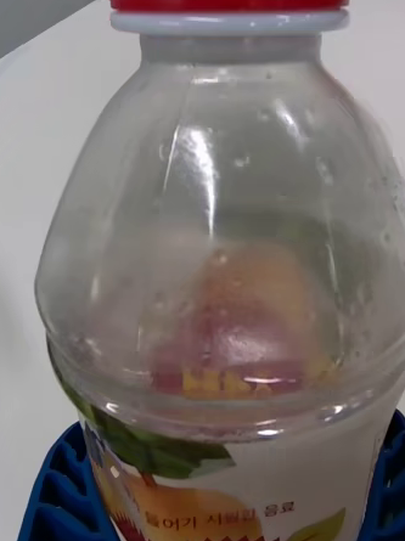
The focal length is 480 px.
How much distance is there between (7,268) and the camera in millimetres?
603

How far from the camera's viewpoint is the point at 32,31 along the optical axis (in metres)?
0.87

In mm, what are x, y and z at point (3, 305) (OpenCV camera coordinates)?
(-237, 42, 584)

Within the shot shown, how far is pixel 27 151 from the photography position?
0.67 metres

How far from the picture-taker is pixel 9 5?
825mm

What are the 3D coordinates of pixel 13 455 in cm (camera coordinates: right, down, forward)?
(-19.5, 19.1, 50.9)

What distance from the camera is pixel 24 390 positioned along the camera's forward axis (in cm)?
53.4

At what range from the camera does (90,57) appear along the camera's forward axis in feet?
2.34

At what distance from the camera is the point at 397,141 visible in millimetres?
536

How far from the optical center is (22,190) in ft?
2.12

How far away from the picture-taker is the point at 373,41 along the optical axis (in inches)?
23.63

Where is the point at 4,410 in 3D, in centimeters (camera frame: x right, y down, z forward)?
(-21.3, 15.1, 53.1)
